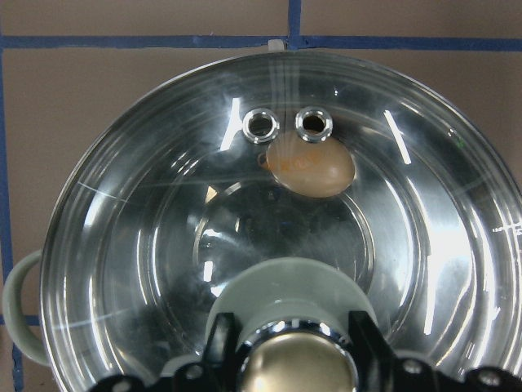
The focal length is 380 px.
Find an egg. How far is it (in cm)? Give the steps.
Position in the image: (312, 169)
Endpoints: (266, 158), (354, 172)
Apparent size = √((354 − 266)² + (172 − 158)²) = 89 px
Physical size ≈ 5.9 cm
Distance = focal length × physical size / apparent size = 380 × 5.9 / 89 = 25.2 cm
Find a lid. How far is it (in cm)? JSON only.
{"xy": [183, 198], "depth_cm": 26.1}
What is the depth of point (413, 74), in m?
0.303
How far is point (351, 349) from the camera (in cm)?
13.2
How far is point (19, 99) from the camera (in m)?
0.313
